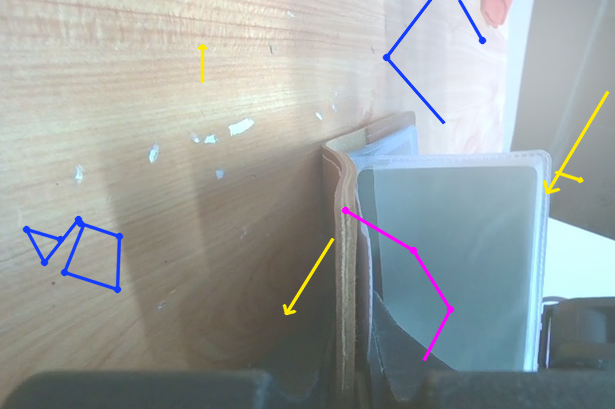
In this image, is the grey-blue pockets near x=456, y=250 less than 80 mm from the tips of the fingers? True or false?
true
